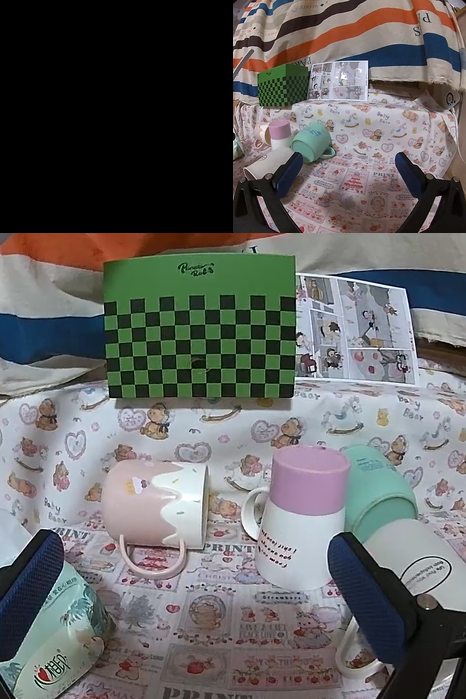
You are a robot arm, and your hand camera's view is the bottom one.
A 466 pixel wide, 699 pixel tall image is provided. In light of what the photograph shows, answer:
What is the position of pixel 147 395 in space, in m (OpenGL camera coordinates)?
(-0.078, 0.065, -0.277)

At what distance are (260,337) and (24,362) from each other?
0.281 meters

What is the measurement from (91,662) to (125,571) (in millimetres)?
110

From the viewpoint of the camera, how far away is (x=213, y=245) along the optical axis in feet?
1.076

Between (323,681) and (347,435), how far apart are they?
0.239 metres

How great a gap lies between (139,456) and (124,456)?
0.017m

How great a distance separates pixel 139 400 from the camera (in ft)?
0.965

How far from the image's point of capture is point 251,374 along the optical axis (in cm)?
27.3

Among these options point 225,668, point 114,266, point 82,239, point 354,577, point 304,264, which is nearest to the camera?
point 354,577

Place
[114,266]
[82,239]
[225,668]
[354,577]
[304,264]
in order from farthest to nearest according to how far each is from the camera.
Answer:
1. [304,264]
2. [82,239]
3. [114,266]
4. [225,668]
5. [354,577]

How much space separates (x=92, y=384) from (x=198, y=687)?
0.999 ft

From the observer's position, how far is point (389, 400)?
0.307m

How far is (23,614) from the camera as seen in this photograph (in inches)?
2.73

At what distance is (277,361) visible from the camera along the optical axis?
0.269 metres

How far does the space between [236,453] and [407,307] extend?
364 mm

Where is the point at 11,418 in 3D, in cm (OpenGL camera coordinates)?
(-26.0, 5.3, -30.0)

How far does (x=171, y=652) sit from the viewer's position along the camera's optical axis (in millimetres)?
185

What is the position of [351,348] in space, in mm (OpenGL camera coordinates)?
(166, 155, -385)

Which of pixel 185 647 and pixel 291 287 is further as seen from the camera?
pixel 291 287

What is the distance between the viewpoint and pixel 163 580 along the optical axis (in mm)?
257

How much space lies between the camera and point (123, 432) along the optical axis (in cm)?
30.1

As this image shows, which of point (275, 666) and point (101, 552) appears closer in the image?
point (275, 666)
